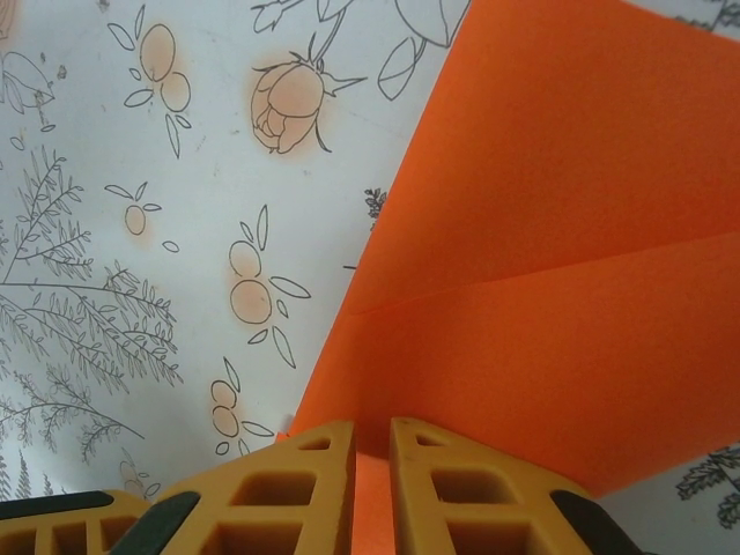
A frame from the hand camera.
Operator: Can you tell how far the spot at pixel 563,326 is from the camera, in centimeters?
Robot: Its depth is about 6.9 centimeters.
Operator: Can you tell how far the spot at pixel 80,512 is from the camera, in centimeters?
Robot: Its depth is about 12.2 centimeters.
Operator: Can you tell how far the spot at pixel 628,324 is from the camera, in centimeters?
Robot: Its depth is about 6.5 centimeters.
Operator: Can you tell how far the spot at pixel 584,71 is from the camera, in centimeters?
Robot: Its depth is about 6.1 centimeters.
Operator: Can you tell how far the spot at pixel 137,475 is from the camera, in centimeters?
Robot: Its depth is about 14.9 centimeters.
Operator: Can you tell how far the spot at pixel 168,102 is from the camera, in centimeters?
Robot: Its depth is about 10.6 centimeters.
